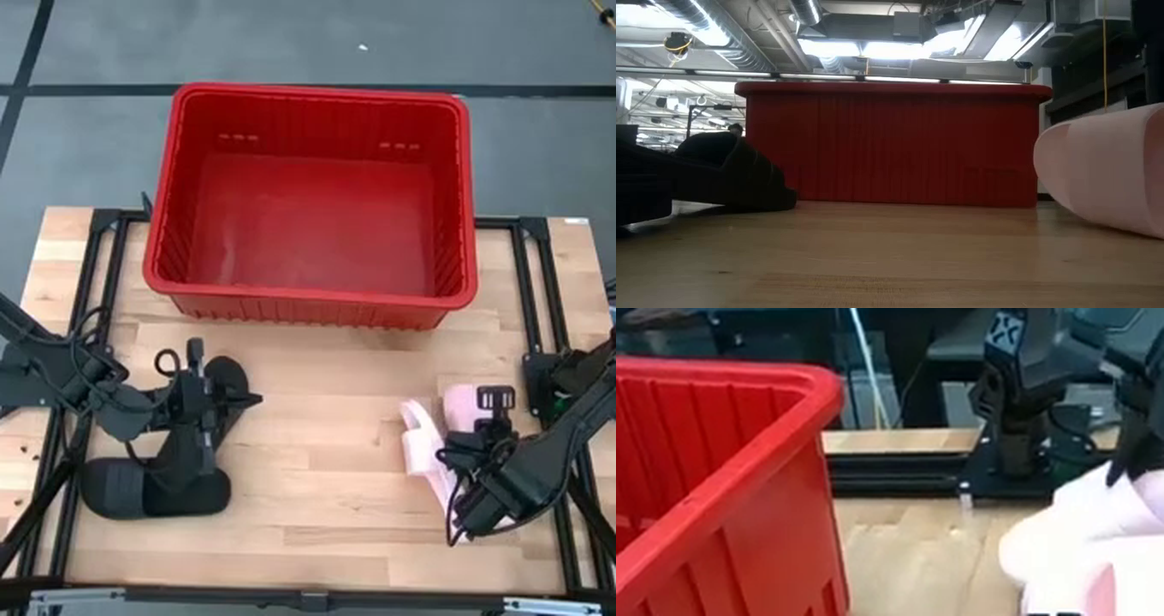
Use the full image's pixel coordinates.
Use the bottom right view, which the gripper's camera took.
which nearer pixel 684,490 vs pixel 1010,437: pixel 684,490
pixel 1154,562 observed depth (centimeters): 44.5
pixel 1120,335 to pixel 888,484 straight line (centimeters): 40.5
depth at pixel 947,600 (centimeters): 55.9
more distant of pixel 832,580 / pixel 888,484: pixel 888,484
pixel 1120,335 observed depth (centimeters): 89.6
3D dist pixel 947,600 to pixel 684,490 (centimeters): 23.6
